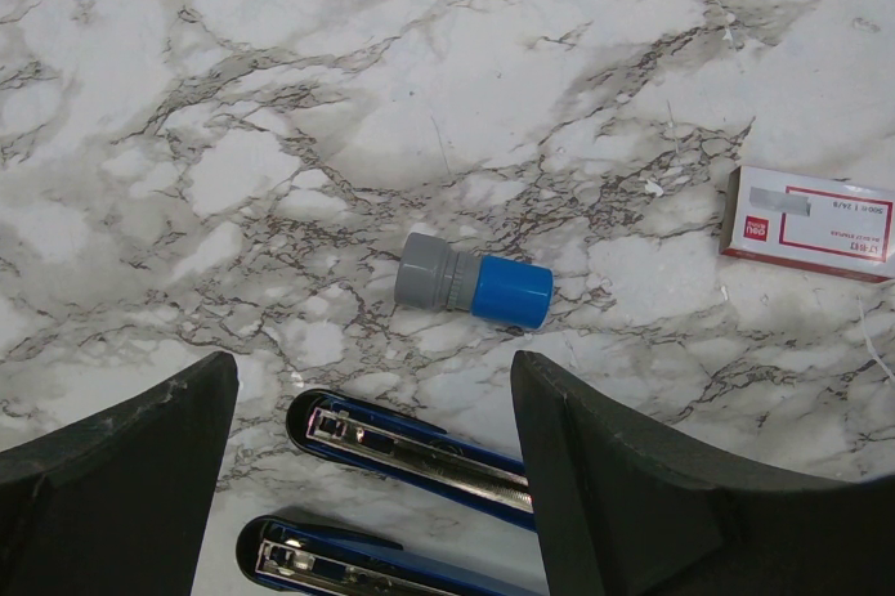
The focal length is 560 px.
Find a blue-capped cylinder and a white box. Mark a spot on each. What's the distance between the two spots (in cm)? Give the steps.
Blue-capped cylinder: pixel (499, 287), depth ≈ 23.4 cm
White box: pixel (809, 223), depth ≈ 24.0 cm
Gap in the image plane ≈ 13.9 cm
Depth gap = 24.0 - 23.4 = 0.6 cm
Straight-line distance = √(gap in the image plane² + depth gap²) = √(13.9² + 0.6²) = 13.9 cm
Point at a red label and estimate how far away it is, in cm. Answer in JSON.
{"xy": [756, 229], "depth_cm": 24.1}
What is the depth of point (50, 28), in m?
0.305
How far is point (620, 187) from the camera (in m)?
0.261
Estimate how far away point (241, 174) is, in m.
0.280
